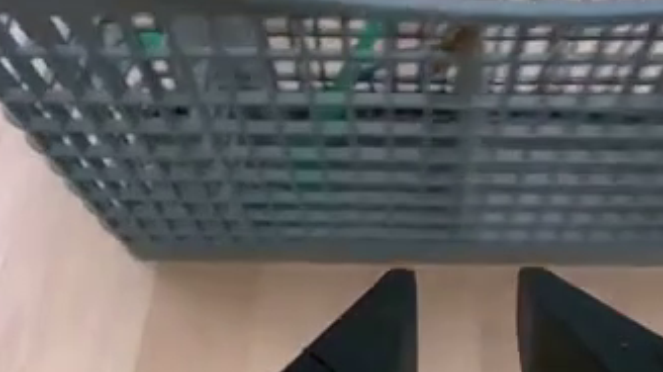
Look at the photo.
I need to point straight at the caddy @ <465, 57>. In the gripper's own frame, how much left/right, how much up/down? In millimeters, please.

right: 7, up: 27

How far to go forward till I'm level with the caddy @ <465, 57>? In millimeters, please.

94

